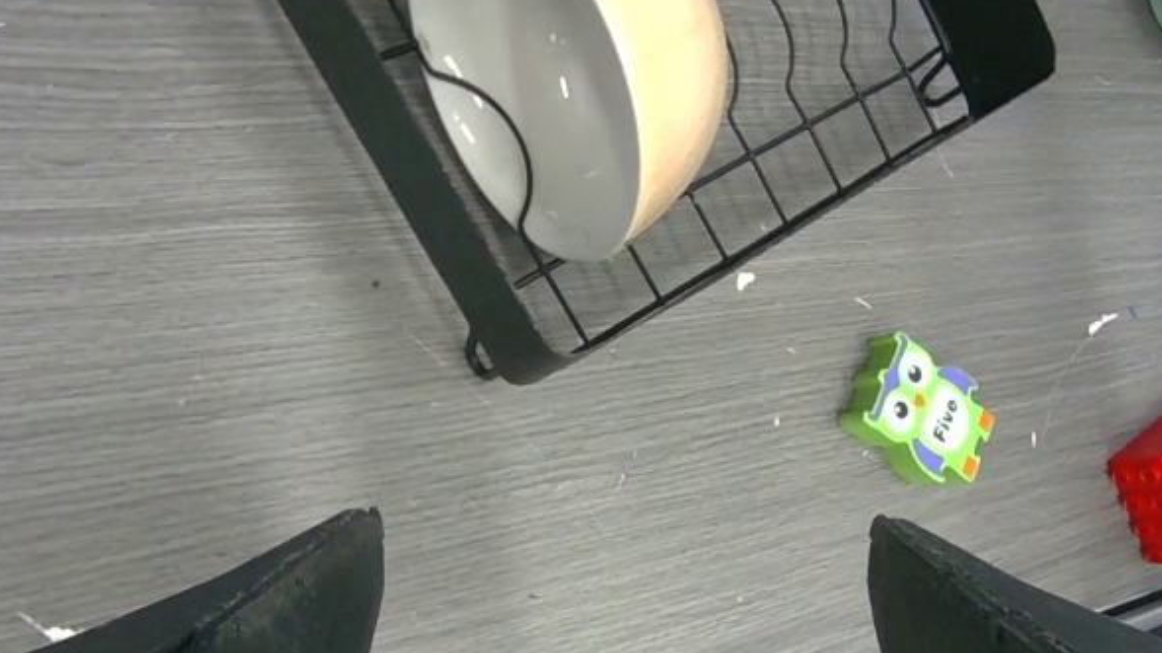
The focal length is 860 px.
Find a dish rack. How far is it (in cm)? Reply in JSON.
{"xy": [884, 46], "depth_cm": 40.1}
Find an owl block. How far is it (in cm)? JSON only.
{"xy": [912, 413], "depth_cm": 38.2}
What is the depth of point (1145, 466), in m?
0.444
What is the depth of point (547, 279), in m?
0.305
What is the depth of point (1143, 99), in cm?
50.6
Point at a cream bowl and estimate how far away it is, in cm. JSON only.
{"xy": [616, 42], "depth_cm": 21.5}
